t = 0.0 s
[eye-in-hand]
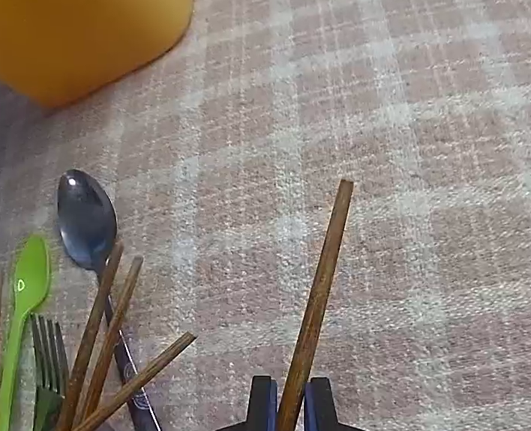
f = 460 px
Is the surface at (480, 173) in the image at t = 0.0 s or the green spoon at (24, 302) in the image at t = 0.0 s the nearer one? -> the surface at (480, 173) in the image at t = 0.0 s
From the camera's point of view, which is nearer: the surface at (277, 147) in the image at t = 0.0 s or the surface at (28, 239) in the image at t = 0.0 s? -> the surface at (277, 147) in the image at t = 0.0 s
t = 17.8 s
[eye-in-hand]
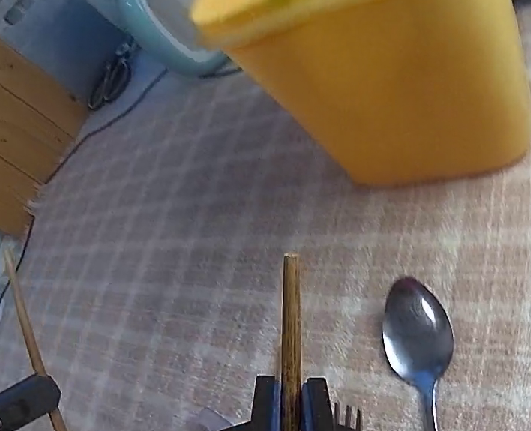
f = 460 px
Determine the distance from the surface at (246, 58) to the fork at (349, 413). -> around 0.17 meters
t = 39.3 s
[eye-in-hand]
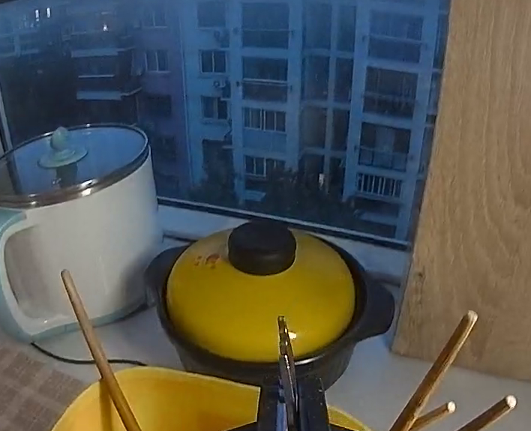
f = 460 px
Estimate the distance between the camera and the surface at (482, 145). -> around 0.30 meters
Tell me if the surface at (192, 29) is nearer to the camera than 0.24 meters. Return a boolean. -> false
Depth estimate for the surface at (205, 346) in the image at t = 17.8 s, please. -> around 0.29 meters
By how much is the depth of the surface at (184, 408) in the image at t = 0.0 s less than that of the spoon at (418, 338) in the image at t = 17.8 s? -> 0.03 meters
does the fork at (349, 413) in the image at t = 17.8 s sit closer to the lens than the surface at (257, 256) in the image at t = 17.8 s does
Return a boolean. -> true
